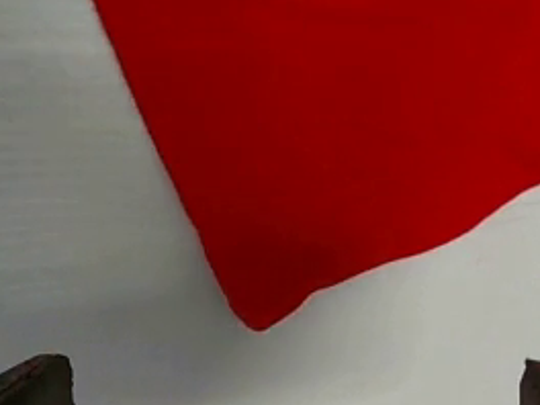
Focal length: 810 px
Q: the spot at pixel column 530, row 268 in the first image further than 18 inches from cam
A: nope
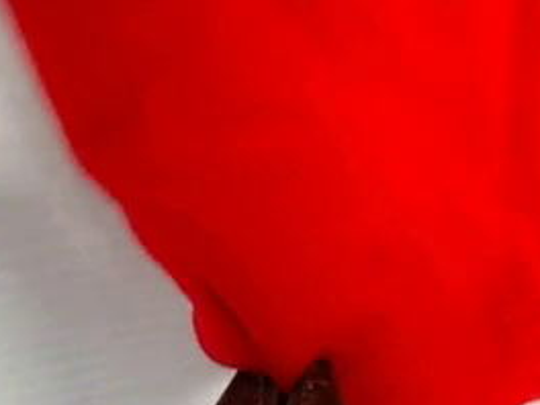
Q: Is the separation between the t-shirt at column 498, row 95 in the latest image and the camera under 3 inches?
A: nope
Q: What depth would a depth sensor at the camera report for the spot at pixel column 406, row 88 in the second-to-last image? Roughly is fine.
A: 7 inches
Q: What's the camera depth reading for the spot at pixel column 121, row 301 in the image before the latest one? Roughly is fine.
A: 7 inches
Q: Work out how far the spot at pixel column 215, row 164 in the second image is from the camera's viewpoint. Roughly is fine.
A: 6 inches
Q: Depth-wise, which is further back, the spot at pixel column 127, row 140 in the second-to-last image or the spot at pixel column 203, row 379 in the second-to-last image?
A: the spot at pixel column 203, row 379 in the second-to-last image
